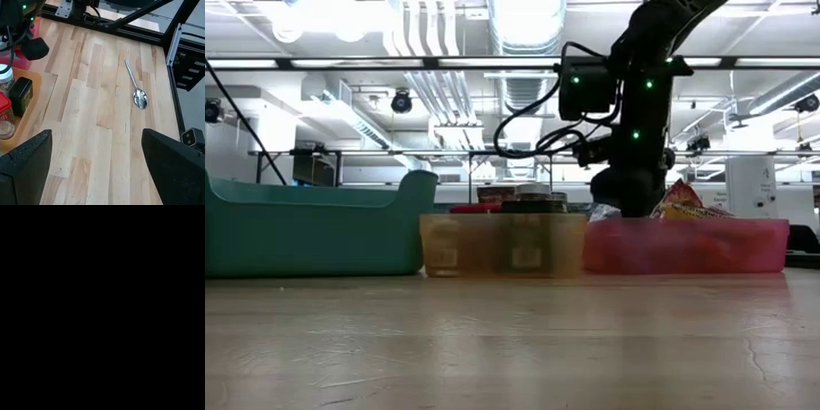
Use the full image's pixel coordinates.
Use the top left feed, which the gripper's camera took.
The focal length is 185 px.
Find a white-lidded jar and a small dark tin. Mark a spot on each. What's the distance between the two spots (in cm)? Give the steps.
White-lidded jar: pixel (1, 77), depth ~ 37.4 cm
Small dark tin: pixel (21, 94), depth ~ 38.7 cm
Gap across the image ~ 5.2 cm
Depth gap = 38.7 - 37.4 = 1.3 cm
Distance = sqrt(gap across the image**2 + depth gap**2) = sqrt(5.2**2 + 1.3**2) = 5.4 cm
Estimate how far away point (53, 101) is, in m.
0.495
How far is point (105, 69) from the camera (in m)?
0.600
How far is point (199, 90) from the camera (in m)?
1.882
